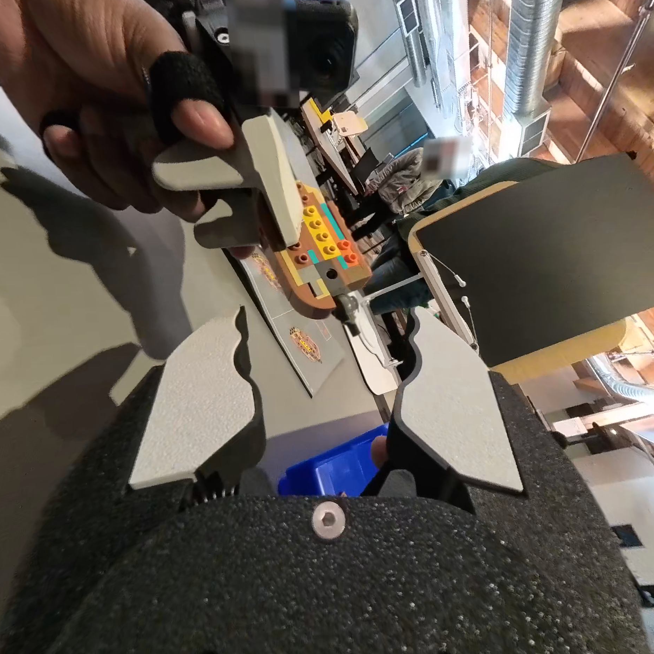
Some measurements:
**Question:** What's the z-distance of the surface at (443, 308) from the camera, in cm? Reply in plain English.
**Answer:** The estimated depth of the surface at (443, 308) from the camera is 51.0 cm.

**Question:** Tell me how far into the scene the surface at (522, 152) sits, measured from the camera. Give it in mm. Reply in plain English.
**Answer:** Measured from the camera, the surface at (522, 152) is 3808 mm away.

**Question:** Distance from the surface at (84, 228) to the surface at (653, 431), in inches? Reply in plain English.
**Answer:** As the crow flies, the surface at (653, 431) to the surface at (84, 228) is 249.5 in.

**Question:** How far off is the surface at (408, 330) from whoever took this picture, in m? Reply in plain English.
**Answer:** The surface at (408, 330) has a depth from the camera of 0.120 m.

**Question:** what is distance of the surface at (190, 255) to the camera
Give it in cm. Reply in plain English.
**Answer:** In camera coordinates, the surface at (190, 255) has a depth of 24.9 cm.

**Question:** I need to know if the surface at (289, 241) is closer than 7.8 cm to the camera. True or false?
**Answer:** False

